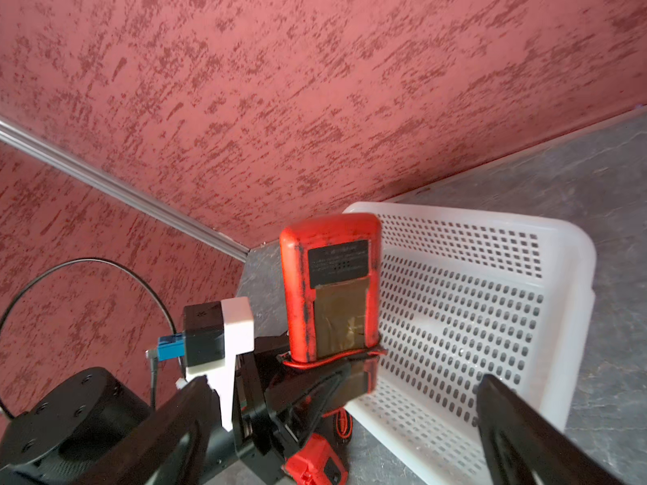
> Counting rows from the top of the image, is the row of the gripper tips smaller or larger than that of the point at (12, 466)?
smaller
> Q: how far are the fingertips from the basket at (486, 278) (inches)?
14.0 in
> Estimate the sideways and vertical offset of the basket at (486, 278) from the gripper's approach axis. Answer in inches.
right 8.0 in, then down 5.2 in
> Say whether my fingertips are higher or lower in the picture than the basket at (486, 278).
lower
